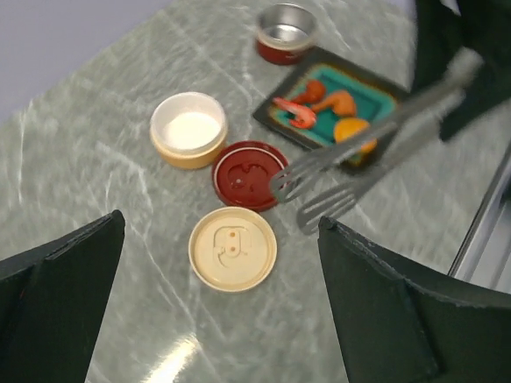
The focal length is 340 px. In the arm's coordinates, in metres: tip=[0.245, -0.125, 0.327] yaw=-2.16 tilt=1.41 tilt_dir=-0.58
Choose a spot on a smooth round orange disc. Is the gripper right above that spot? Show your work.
Smooth round orange disc: pixel (346, 127)
Spot straight below the gripper: (235, 327)
Error right in the picture ~ 0.169 m
Error up in the picture ~ 0.285 m
Picture right, in the arm's axes = (cos(yaw), sin(yaw)) = (cos(-2.16), sin(-2.16)) = (-0.556, -0.831)
Picture up, in the arm's axes = (-sin(yaw), cos(yaw)) = (0.831, -0.556)
Move = error right * picture right + error up * picture up = 0.169 * (-0.556, -0.831) + 0.285 * (0.831, -0.556) = (0.143, -0.299) m
Target = tip + move = (0.245, -0.125) + (0.143, -0.299) = (0.388, -0.424) m
Distance to move = sqrt(0.143**2 + (-0.299)**2) = 0.331 m
Lined up (within 0.02 m)? 0.331 >= 0.02, so no
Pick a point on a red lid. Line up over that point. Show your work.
Red lid: pixel (244, 169)
Spot straight below the gripper: (235, 327)
Error right in the picture ~ 0.010 m
Error up in the picture ~ 0.224 m
Picture right, in the arm's axes = (cos(yaw), sin(yaw)) = (cos(-2.16), sin(-2.16)) = (-0.556, -0.831)
Picture up, in the arm's axes = (-sin(yaw), cos(yaw)) = (0.831, -0.556)
Move = error right * picture right + error up * picture up = 0.010 * (-0.556, -0.831) + 0.224 * (0.831, -0.556) = (0.181, -0.133) m
Target = tip + move = (0.245, -0.125) + (0.181, -0.133) = (0.426, -0.258) m
Distance to move = sqrt(0.181**2 + (-0.133)**2) = 0.225 m
Already lined up (within 0.02 m)? 0.225 >= 0.02, so no
